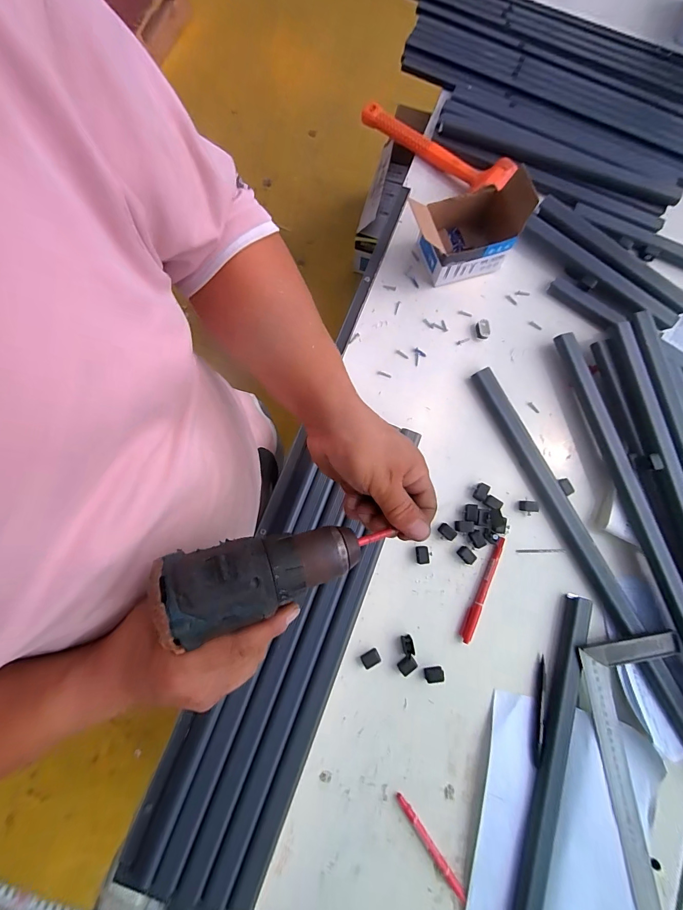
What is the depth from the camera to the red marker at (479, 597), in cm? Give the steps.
Edge pixels: (502, 537), (462, 642)
Real size across the line of sight: about 14.5 cm
Apparent size = sqrt((502 - 462)^2 + (642 - 537)^2) = 112 px
Focal length: about 370 px
Distance = focal length * real size / apparent size = 370 * 14.5 / 112 = 47.9 cm
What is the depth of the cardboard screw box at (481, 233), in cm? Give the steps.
Edge pixels: (418, 238), (539, 201)
Real size across the line of sight: about 17.9 cm
Apparent size = sqrt((539 - 418)^2 + (238 - 201)^2) = 127 px
Distance = focal length * real size / apparent size = 370 * 17.9 / 127 = 52.1 cm
